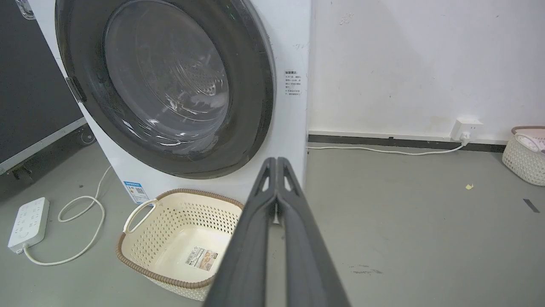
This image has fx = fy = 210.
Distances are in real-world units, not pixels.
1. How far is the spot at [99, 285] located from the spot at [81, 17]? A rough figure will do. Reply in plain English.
Approximately 665mm.
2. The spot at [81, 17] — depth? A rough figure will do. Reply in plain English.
Depth: 389mm.
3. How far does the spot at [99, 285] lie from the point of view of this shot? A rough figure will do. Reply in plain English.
Its depth is about 555mm.
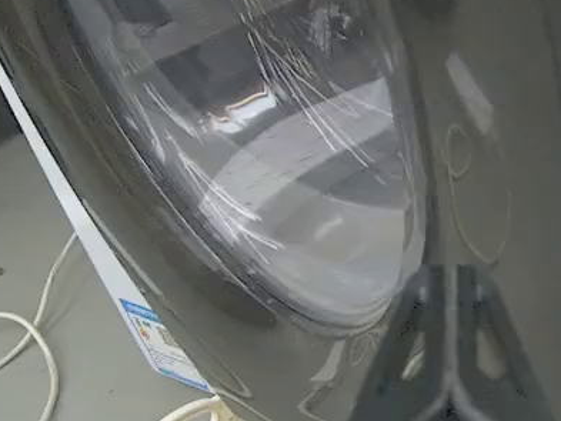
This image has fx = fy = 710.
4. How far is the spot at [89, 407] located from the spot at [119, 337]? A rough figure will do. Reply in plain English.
Approximately 102mm.
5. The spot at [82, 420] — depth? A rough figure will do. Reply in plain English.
Depth: 787mm.
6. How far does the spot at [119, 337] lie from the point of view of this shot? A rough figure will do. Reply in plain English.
Its depth is about 879mm.
